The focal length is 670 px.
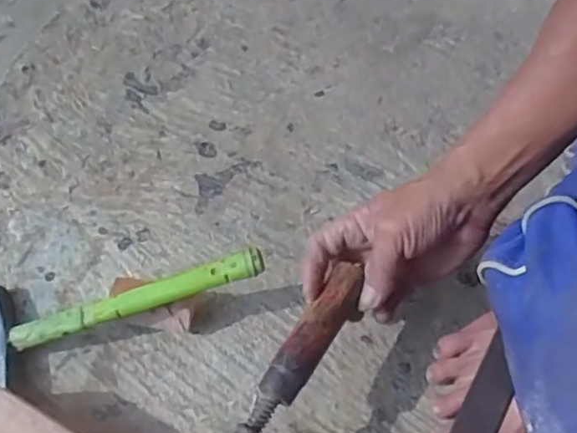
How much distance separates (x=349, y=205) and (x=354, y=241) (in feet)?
0.40

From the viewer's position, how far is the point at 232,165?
64.3 centimetres

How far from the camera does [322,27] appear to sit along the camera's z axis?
72.1 centimetres

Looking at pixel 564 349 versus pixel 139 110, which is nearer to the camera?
pixel 564 349

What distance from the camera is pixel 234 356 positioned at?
0.57m

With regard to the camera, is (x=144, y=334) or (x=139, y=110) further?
(x=139, y=110)

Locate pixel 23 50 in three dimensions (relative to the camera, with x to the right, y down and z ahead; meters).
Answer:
(-0.273, -0.171, 0.687)

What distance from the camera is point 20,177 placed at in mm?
627

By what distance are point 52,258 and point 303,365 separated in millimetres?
261

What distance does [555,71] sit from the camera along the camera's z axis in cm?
46.7

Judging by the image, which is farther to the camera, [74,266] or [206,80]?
[206,80]

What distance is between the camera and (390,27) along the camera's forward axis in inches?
28.57

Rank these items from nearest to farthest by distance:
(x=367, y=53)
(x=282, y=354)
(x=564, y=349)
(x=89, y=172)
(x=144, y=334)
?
(x=564, y=349) → (x=282, y=354) → (x=144, y=334) → (x=89, y=172) → (x=367, y=53)

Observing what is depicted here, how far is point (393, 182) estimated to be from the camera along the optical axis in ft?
2.12

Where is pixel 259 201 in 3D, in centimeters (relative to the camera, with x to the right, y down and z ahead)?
(-2.7, -1.4, 62.8)

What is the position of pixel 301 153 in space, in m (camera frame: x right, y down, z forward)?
(0.013, -0.062, 0.656)

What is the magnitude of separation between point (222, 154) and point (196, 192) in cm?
4.9

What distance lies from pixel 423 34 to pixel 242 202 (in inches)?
10.98

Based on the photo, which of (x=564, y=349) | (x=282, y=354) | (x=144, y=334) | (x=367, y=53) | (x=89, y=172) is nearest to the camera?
(x=564, y=349)

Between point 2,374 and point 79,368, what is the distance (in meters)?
0.06

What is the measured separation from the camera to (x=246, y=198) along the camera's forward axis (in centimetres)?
62.9

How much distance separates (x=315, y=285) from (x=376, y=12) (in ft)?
1.21

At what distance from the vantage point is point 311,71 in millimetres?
695
